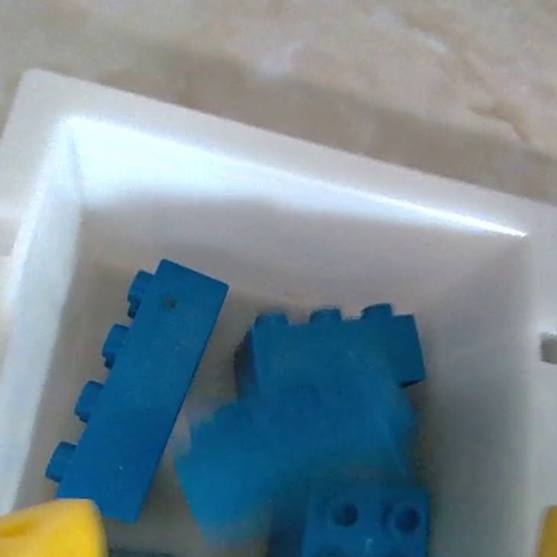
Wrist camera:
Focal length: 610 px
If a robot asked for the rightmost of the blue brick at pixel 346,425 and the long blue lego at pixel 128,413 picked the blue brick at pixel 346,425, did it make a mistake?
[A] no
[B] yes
A
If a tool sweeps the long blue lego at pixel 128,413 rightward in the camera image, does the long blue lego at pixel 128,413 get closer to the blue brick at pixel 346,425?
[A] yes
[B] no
A
